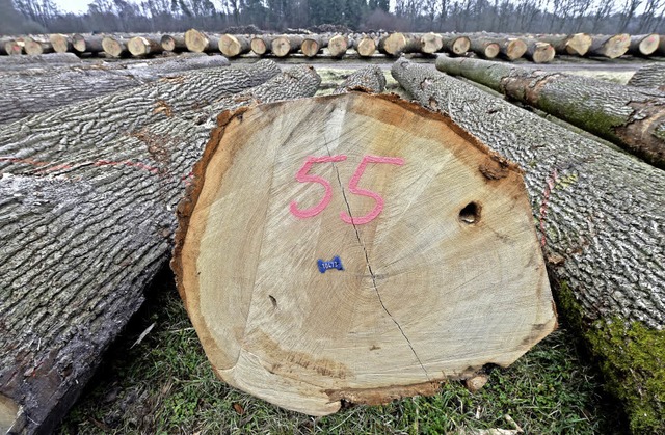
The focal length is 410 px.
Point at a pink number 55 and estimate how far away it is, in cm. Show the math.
Pixel: (351, 187)
Edges: (291, 202), (403, 163)
Size in the image = sqrt((403 - 291)^2 + (202 - 163)^2) = 119 px
Physical size: about 16.6 cm
Depth = focal length * physical size / size in the image = 410 * 16.6 / 119 = 57.2 cm
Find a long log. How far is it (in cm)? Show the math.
Pixel: (356, 254)
Edges: (179, 236), (543, 273)
Size in the image = sqrt((543 - 179)^2 + (273 - 236)^2) = 366 px
Physical size: about 52.5 cm
Depth = focal length * physical size / size in the image = 410 * 52.5 / 366 = 58.8 cm
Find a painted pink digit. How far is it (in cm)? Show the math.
Pixel: (368, 192)
Edges: (354, 224), (380, 157)
Size in the image = sqrt((380 - 354)^2 + (224 - 157)^2) = 72 px
Physical size: about 10.0 cm
Depth = focal length * physical size / size in the image = 410 * 10.0 / 72 = 56.9 cm
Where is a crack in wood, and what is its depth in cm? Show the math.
Pixel: (371, 272)
Edges: (325, 143), (427, 380)
Size in the image = sqrt((427 - 325)^2 + (380 - 143)^2) = 258 px
Physical size: about 36.3 cm
Depth = focal length * physical size / size in the image = 410 * 36.3 / 258 = 57.7 cm
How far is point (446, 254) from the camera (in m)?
0.575
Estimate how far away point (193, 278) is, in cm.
61.2
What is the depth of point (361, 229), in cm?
57.5
